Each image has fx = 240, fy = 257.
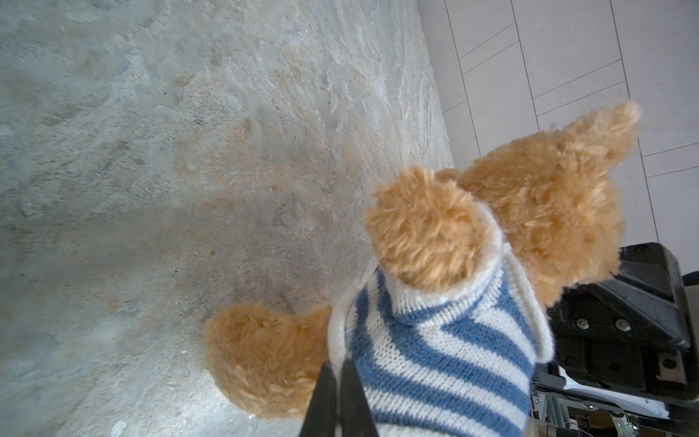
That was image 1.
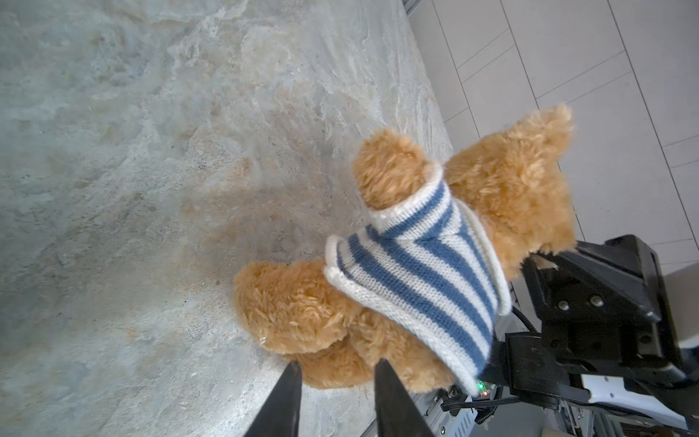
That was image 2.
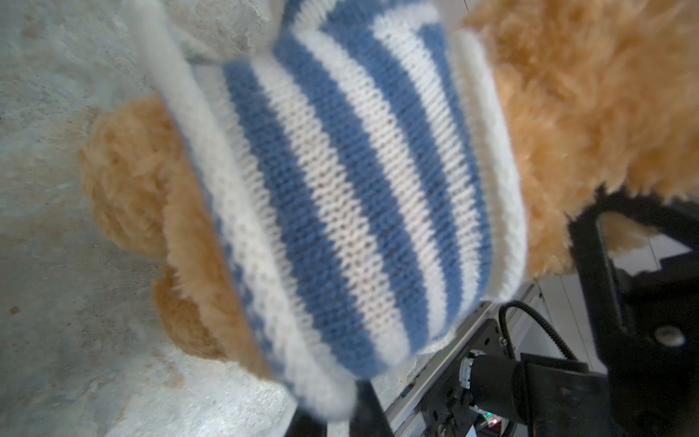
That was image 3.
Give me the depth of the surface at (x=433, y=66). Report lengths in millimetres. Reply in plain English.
As far as I can tell, the surface at (x=433, y=66) is 61 mm from the camera.
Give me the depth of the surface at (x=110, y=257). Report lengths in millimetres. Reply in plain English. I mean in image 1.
The depth at the surface at (x=110, y=257) is 165 mm.
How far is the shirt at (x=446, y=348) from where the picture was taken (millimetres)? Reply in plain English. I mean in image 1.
The depth of the shirt at (x=446, y=348) is 95 mm.
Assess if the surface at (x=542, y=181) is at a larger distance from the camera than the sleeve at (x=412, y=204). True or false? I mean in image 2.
true
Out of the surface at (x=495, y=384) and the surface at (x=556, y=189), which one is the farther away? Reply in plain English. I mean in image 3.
Given the surface at (x=495, y=384) and the surface at (x=556, y=189), the farther one from the lens is the surface at (x=495, y=384).
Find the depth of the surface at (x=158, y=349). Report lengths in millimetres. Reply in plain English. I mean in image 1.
The estimated depth of the surface at (x=158, y=349) from the camera is 175 mm.
